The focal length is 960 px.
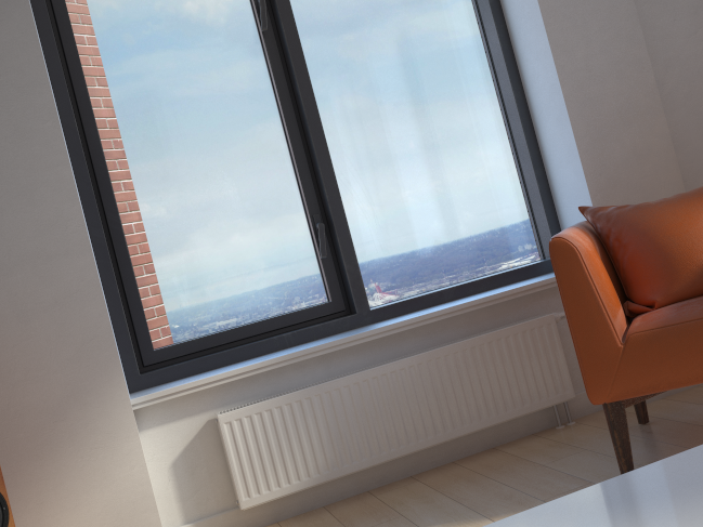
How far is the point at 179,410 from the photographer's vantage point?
365cm

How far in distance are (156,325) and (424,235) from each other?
1197 millimetres

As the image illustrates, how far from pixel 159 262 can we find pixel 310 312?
645 millimetres

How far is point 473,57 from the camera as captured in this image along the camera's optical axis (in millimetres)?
4336

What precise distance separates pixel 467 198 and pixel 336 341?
1.01 meters

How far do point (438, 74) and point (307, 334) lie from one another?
132 cm

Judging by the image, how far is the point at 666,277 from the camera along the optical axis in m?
3.10

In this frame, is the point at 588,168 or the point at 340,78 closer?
the point at 588,168

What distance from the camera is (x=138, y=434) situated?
3465 mm

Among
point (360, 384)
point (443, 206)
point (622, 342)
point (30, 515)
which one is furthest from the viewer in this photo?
point (443, 206)

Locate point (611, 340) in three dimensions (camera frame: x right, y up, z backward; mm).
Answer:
(795, -236, -2905)

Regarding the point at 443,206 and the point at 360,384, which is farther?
the point at 443,206

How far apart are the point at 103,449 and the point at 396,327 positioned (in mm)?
1153

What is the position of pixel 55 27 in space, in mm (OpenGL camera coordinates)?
(-1183, 949, -3904)

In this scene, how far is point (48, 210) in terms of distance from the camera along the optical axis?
135 inches

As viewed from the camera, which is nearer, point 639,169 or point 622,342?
point 622,342

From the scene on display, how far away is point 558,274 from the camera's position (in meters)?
2.94

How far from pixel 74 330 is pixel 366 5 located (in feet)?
6.22

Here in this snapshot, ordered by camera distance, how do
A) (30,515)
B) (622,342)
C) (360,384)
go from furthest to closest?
(360,384)
(30,515)
(622,342)

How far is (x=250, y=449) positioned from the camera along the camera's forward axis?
3.59m

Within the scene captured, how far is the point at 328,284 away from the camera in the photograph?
4076 millimetres

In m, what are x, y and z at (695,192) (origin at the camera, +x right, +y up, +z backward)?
(1.19, 0.25, -3.25)

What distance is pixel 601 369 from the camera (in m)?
2.92
